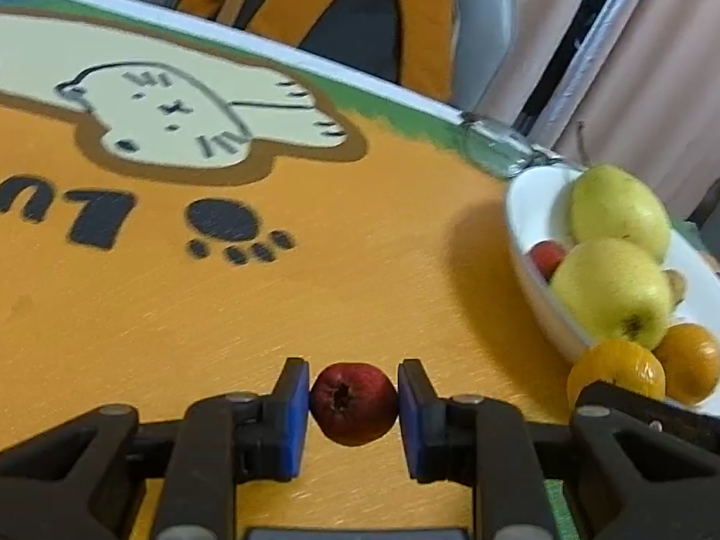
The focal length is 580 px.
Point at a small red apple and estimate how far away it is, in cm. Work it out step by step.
Location: (354, 402)
Endpoints: (353, 363), (353, 446)
Size in the image = 446 - 363 = 83 px
True size: about 2.0 cm
Depth = focal length * true size / size in the image = 580 * 2.0 / 83 = 14.0 cm
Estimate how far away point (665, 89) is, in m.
1.564
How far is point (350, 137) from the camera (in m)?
0.382
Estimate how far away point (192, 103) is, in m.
0.344
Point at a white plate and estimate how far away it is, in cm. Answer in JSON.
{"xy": [538, 193], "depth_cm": 35.7}
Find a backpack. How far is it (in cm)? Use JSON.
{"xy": [358, 5], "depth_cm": 66.9}
